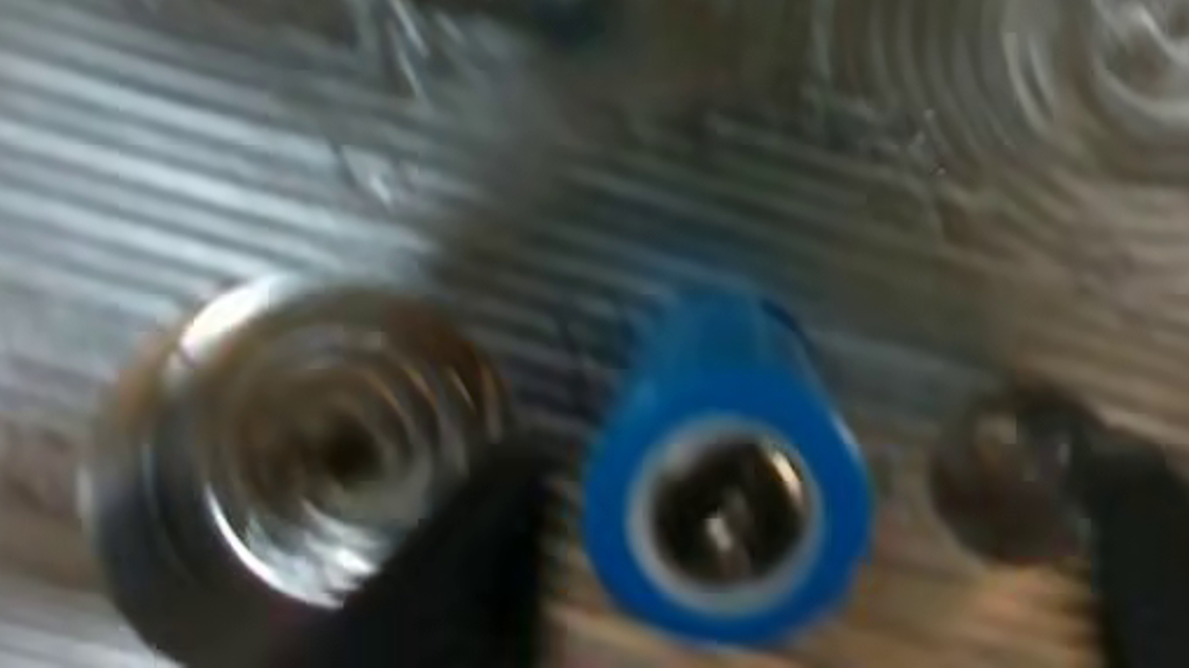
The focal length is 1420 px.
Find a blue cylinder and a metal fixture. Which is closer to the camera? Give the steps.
Blue cylinder: at (725, 493), depth: about 9.2 cm
Metal fixture: at (293, 428), depth: about 13.4 cm
Comparison: 9.2 < 13.4
Closer: blue cylinder
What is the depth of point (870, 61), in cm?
13.5
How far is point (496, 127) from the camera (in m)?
0.134
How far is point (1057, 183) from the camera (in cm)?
13.6
